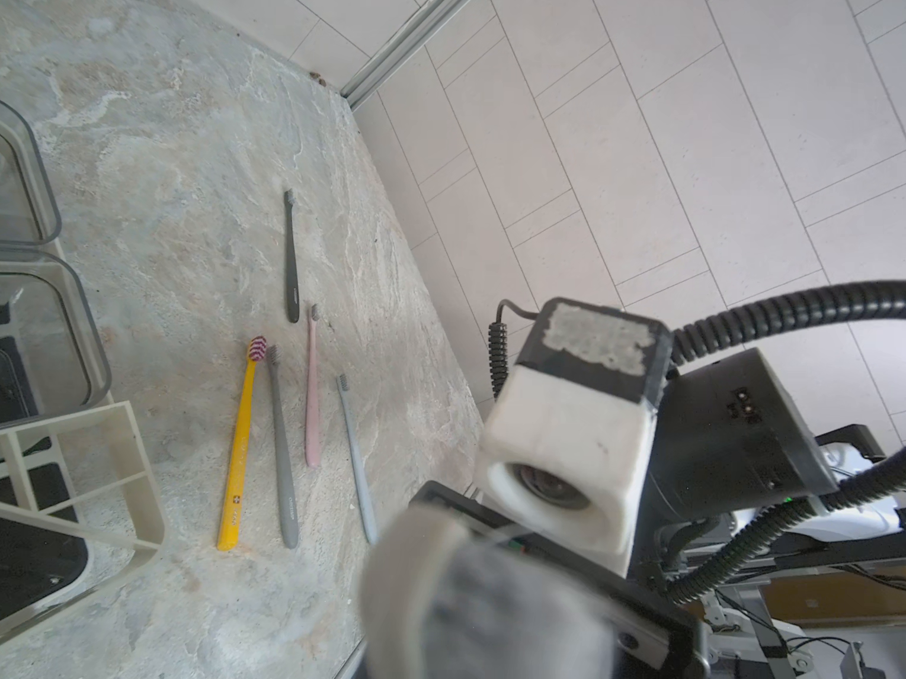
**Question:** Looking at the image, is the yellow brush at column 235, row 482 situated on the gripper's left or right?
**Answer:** left

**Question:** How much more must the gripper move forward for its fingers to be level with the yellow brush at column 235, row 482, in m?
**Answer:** about 0.181 m

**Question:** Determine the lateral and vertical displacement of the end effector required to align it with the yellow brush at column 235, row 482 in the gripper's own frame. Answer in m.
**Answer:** left 0.160 m / down 0.157 m

